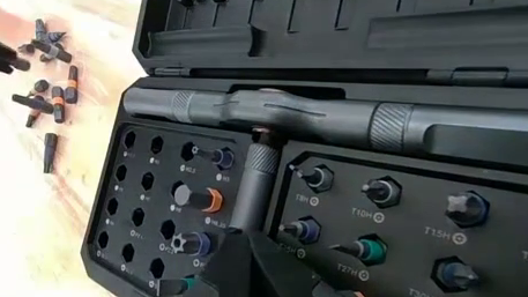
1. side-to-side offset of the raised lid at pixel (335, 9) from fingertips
1.1 inches right
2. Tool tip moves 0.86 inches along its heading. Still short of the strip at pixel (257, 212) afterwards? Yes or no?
no
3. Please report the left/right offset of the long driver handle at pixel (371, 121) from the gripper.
1.2 inches right
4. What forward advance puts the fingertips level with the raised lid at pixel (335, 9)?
1.4 inches
